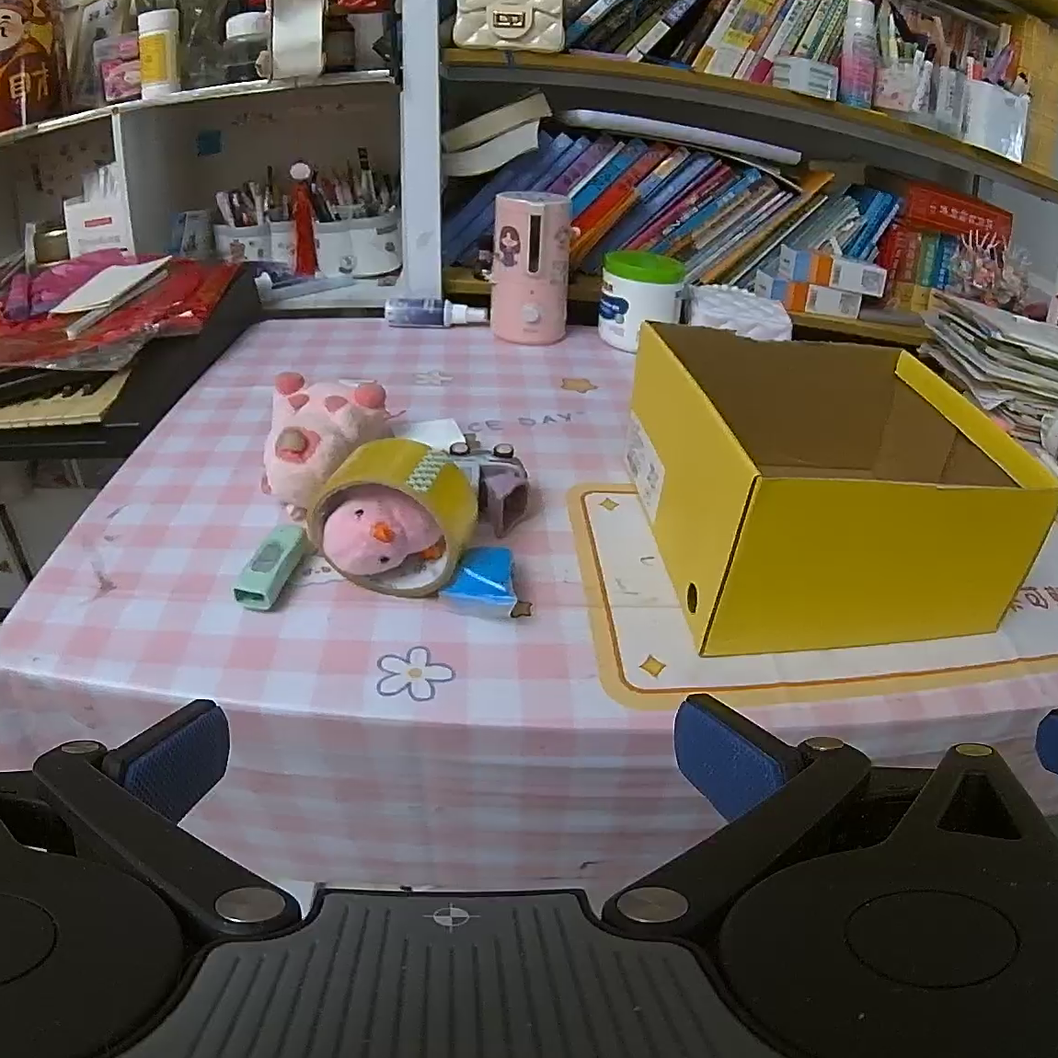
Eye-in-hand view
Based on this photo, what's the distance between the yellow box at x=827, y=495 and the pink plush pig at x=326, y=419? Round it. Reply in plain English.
The distance is about 13 inches.
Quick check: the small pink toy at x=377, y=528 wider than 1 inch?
yep
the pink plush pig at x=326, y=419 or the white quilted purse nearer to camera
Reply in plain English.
The closer one is the pink plush pig.
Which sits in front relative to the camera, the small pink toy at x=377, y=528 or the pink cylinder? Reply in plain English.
Pretty sure it's the small pink toy.
